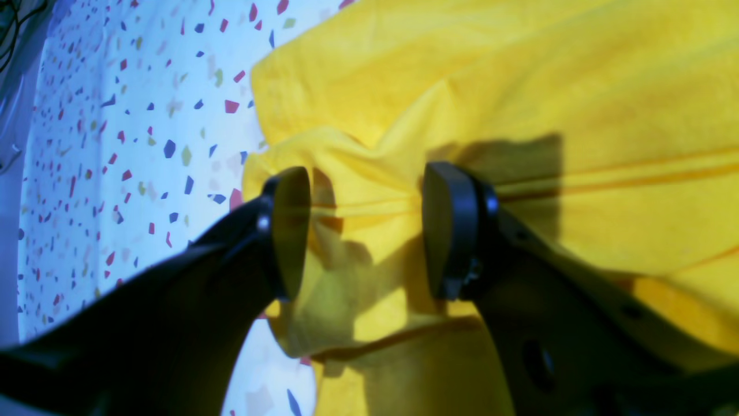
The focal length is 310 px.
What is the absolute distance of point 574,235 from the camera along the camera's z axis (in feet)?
0.32

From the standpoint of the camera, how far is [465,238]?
0.08 meters
